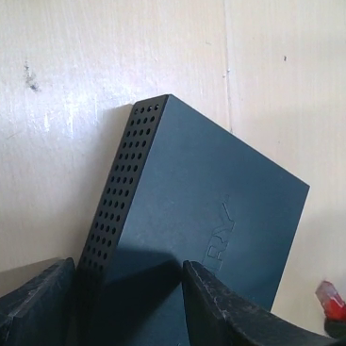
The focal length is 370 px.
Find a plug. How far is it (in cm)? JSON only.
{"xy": [332, 301], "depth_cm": 24.9}
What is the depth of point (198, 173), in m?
0.151
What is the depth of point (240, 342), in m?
0.067
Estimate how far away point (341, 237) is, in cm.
25.3
